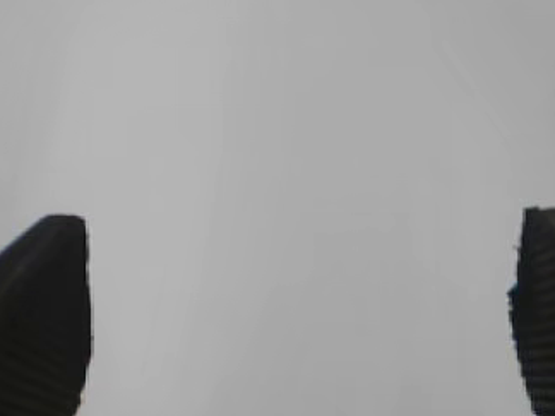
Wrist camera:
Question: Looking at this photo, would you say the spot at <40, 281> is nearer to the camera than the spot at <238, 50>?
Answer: yes

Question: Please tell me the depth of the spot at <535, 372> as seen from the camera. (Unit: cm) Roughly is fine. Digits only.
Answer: 12

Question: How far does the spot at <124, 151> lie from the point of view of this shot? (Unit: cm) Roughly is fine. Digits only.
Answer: 40

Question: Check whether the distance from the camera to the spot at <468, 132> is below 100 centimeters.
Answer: yes

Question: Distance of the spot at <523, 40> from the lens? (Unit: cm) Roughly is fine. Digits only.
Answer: 45

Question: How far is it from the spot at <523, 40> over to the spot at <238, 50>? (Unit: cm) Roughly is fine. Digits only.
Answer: 16

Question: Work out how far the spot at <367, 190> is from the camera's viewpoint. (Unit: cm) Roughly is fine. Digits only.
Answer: 40

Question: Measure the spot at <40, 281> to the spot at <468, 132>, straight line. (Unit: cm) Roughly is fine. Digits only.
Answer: 35

